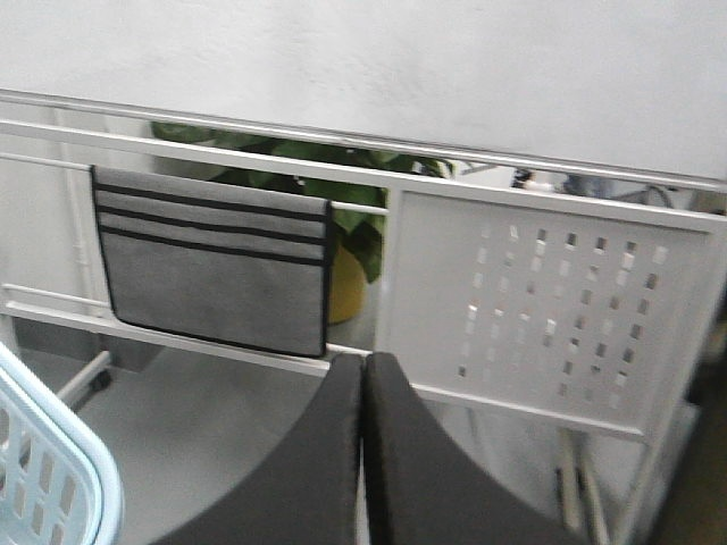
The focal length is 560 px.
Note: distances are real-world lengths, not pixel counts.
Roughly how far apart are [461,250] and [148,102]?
515mm

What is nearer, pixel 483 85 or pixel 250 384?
pixel 483 85

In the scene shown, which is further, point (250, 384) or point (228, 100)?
point (250, 384)

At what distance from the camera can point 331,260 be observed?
88.5 cm

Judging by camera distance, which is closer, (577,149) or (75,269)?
(577,149)

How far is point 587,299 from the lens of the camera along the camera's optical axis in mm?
820

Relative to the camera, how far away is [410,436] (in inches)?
3.29

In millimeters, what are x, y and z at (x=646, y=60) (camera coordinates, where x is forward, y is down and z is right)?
(681, -234, 345)

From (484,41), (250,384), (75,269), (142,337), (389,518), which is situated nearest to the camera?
(389,518)

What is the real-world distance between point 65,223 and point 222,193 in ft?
2.384

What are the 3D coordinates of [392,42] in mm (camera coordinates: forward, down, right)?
(734, -277, 41)

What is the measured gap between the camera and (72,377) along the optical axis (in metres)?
1.530

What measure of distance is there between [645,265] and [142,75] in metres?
0.764

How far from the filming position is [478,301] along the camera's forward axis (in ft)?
2.829

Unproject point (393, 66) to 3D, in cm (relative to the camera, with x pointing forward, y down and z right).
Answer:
(74.5, -25.0, 4.3)

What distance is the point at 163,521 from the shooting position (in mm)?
1152

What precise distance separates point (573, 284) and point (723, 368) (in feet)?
0.877

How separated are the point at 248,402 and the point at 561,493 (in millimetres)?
791

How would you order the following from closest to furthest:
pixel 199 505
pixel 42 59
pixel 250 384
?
pixel 42 59 → pixel 199 505 → pixel 250 384

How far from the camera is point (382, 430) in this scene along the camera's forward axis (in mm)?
87

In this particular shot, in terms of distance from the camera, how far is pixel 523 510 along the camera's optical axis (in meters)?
0.065

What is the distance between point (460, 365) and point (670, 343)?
12.08 inches

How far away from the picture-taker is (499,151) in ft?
2.491
